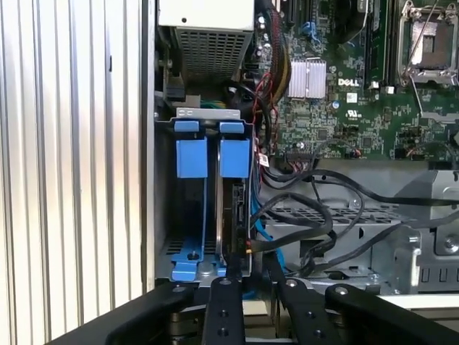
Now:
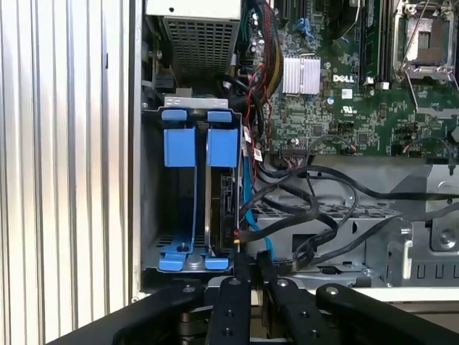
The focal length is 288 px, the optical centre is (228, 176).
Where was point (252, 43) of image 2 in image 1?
[258, 46]
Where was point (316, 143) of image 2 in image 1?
[320, 147]
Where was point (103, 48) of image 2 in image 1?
[107, 51]
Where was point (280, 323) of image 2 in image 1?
on the gripper
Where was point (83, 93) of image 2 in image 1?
[87, 97]
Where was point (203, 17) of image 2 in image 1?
[215, 27]
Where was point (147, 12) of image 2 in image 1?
[159, 23]
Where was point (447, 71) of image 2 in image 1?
[451, 75]
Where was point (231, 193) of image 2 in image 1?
[243, 203]
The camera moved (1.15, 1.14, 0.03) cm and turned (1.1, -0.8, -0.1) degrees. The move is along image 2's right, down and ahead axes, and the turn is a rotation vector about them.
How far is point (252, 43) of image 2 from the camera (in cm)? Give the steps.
Match in image 1: (258, 46)
Lens distortion: small
Without the rotation = (258, 46) rotated by (-1.1, 0.8, 0.1) degrees = (262, 52)
Shift in x = 262 - 252 = 10 px
Pixels from centre = 262 - 228 = 34 px
Depth = (focal length * move right - pixels from centre * move ahead) / shift = (288 * 1.15 - 34 * 0.03) / 10 = (331.2 - 1.02) / 10 = 330.18 / 10 = 33.0 cm
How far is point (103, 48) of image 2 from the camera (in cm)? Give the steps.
Match in image 1: (107, 51)
Lens distortion: small
Without the rotation = (107, 51) rotated by (-1.1, 0.8, 0.1) degrees = (113, 58)
Shift in x = 113 - 103 = 10 px
Pixels from centre = 113 - 228 = -115 px
Depth = (focal length * move right - pixels from centre * move ahead) / shift = (288 * 1.15 - (-115) * 0.03) / 10 = (331.2 - (-3.45)) / 10 = 334.65 / 10 = 33.5 cm
